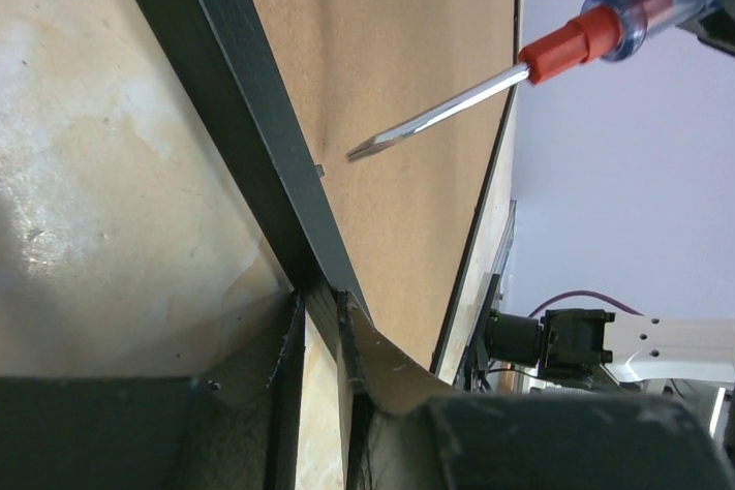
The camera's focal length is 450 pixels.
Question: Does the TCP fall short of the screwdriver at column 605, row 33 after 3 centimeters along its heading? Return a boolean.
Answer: True

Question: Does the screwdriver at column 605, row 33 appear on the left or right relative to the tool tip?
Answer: Right.

